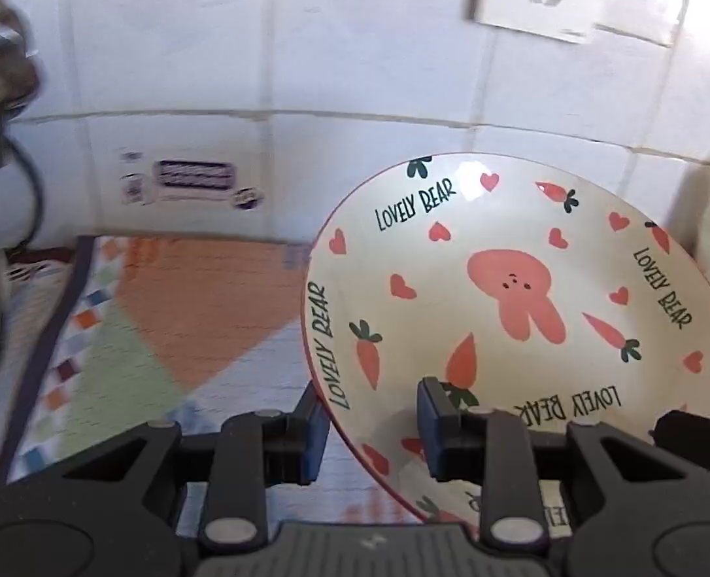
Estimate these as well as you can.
is point [474, 227] nearer to camera compared to point [280, 77]
Answer:
yep
i need the depth for point [167, 246]
Answer:
0.386 m
0.15 m: is point [40, 482] farther than that from the camera?
Answer:
nope
Please tell me the depth of point [281, 392] as seen from the camera.
Answer:
0.307 m
What's the distance from my viewpoint to point [274, 10]?
Answer:
0.283 m
Length of the straight line joining point [281, 392] and point [40, 482]?
Answer:
0.246 m
